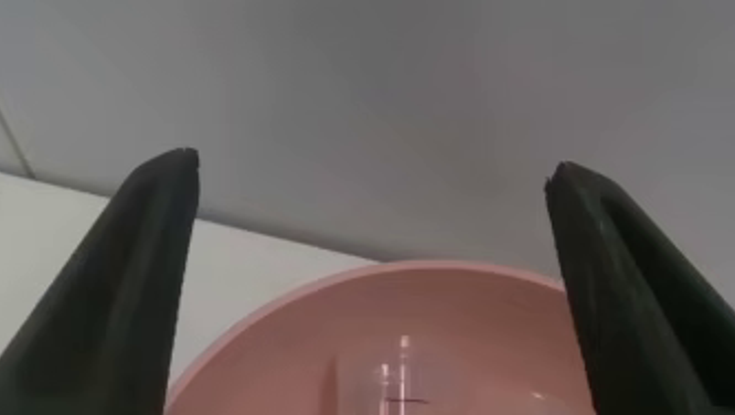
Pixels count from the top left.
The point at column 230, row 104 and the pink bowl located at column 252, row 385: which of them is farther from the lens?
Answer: point at column 230, row 104
